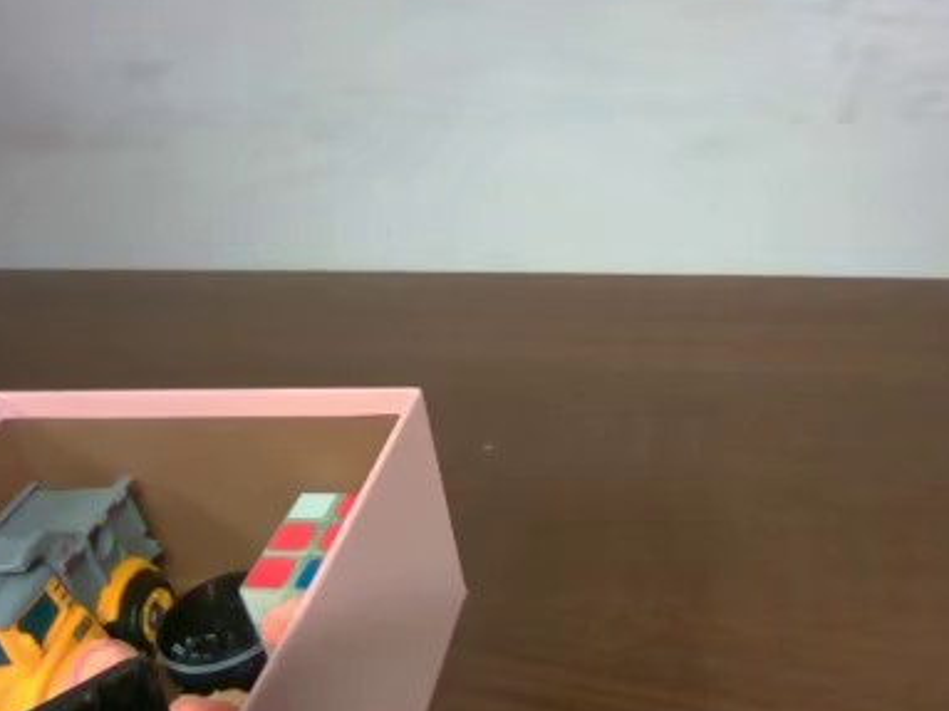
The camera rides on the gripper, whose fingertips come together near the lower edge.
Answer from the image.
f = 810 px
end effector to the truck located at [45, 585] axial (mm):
157
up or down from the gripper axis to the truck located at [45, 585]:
down
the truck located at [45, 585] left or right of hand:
left
